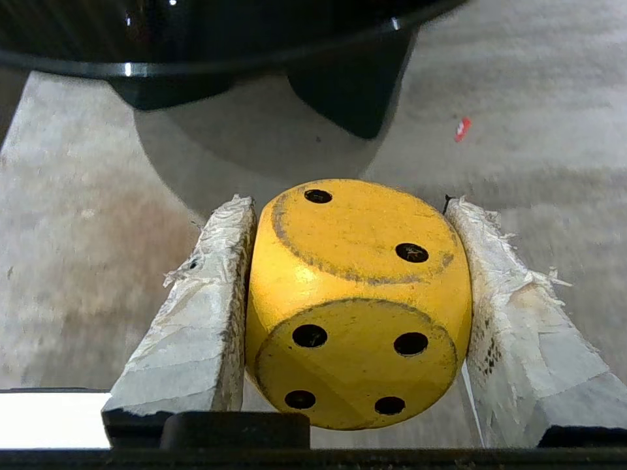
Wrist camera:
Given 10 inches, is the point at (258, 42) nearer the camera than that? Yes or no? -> No
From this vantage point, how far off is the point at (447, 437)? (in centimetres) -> Roughly 60.0 centimetres
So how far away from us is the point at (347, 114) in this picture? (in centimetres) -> Roughly 83.4 centimetres
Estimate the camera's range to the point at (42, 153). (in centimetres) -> Roughly 91.3 centimetres
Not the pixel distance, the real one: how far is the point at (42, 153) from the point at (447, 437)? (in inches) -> Roughly 37.9 inches
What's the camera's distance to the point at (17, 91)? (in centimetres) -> Roughly 101.4 centimetres
